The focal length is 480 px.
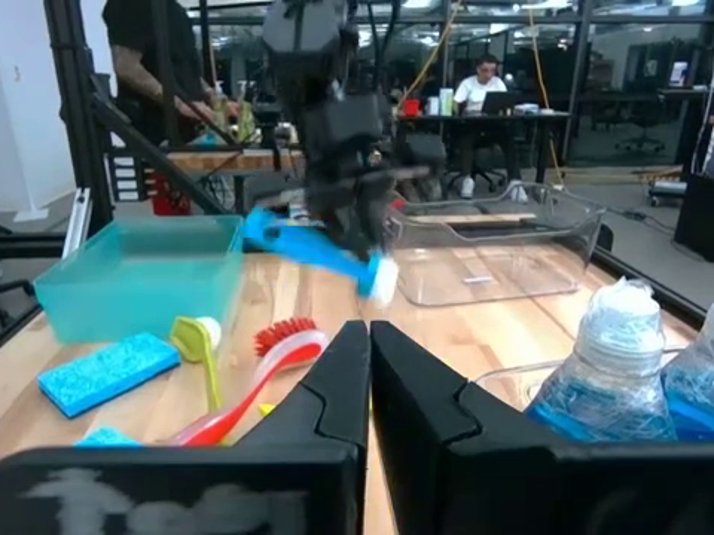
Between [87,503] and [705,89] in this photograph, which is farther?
[705,89]

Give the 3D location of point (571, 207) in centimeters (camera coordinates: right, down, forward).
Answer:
(28.5, -8.0, 65.6)

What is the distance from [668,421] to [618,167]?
5.490m

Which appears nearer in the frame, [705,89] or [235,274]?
[235,274]

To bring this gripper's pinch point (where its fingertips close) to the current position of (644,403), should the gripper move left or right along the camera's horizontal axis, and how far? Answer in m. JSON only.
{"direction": "right", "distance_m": 0.105}

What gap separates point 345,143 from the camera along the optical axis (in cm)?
40.1

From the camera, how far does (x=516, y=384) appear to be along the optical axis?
429 millimetres

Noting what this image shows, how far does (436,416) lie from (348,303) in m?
0.513

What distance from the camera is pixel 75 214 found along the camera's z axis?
0.661m

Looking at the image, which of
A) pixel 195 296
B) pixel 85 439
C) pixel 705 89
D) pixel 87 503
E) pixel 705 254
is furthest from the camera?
pixel 705 89

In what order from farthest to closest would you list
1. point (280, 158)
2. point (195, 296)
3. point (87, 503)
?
point (280, 158) → point (195, 296) → point (87, 503)

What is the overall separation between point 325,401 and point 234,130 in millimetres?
1930

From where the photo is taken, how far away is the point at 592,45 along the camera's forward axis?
4.533m

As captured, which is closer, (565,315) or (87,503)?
(87,503)

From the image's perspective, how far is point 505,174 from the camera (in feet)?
14.536

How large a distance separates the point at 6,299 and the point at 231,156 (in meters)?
1.634

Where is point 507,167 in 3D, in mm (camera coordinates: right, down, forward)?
(1321, -884, 4315)

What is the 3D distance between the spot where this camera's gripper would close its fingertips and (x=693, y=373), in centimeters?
17.9

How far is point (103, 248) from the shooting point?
62.5cm

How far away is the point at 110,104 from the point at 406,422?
0.754 meters

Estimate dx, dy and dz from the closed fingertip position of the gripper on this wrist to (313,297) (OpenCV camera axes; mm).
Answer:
(-59, 20, 487)

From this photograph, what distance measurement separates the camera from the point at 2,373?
1.405 feet

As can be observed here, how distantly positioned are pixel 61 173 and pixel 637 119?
17.689ft

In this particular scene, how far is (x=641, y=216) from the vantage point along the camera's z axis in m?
3.798

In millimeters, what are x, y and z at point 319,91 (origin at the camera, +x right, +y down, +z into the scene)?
(-32, -149, 407)

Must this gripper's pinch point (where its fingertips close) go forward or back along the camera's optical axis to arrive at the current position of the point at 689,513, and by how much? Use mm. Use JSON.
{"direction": "back", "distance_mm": 73}

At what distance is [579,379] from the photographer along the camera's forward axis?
7.94 inches
